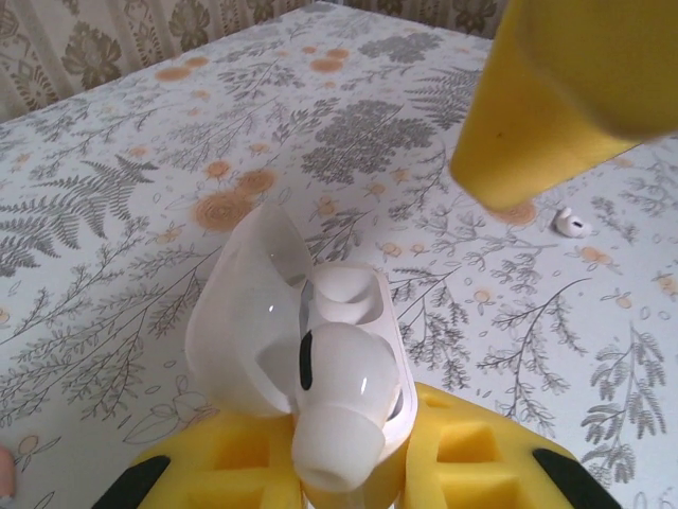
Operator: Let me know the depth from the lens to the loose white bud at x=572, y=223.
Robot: 29.5 cm.
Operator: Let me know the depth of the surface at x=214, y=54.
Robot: 52.4 cm.
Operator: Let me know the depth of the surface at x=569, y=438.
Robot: 20.0 cm.
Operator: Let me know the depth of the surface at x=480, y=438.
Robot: 6.8 cm.
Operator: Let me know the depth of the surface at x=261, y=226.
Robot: 9.1 cm.
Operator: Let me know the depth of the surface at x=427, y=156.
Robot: 36.8 cm.
